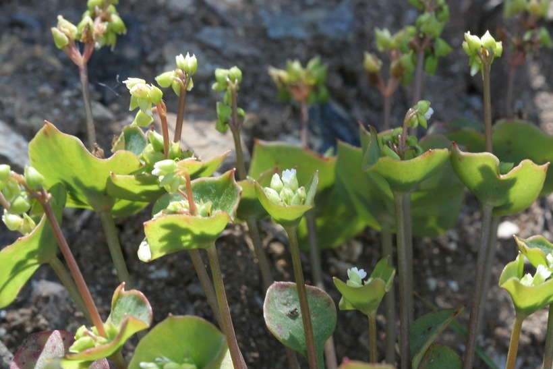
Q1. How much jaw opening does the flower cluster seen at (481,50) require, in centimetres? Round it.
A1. 1

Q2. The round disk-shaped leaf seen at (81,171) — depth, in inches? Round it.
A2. 12

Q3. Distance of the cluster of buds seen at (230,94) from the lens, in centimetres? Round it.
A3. 33

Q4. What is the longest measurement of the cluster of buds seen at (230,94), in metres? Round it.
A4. 0.02

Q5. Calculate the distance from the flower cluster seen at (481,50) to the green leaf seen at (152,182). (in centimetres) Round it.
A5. 10

